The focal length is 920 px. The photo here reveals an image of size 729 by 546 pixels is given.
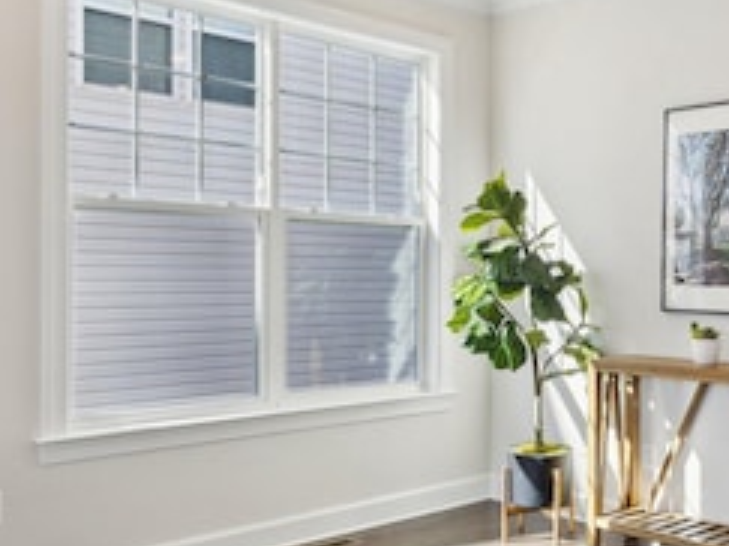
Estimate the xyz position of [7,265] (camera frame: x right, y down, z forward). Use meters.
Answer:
(-1.17, -0.02, 3.48)

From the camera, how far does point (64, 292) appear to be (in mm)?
3588

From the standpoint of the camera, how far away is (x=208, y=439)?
388 cm

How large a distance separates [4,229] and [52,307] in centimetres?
31

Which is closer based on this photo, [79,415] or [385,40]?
[79,415]

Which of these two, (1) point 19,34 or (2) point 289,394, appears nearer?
(1) point 19,34

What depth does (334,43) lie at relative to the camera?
14.2 ft

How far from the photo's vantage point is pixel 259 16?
13.3 ft

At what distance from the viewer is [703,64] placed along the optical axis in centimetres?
368

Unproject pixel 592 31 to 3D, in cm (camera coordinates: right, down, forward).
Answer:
(108, -114, 421)

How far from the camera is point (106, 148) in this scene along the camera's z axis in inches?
147

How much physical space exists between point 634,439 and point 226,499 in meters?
1.72

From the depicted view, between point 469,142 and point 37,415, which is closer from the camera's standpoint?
point 37,415

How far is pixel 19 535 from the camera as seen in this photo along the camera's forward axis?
3.49 metres

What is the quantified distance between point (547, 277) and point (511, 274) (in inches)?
6.5

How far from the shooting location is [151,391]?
3.82 m

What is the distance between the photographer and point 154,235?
12.6 ft

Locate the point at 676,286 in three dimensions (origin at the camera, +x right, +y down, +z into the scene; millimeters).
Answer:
(1351, 57, 3782)

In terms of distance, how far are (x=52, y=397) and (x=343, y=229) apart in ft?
4.69

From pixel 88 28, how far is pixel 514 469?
2460 mm

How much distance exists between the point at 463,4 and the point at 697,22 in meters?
1.36
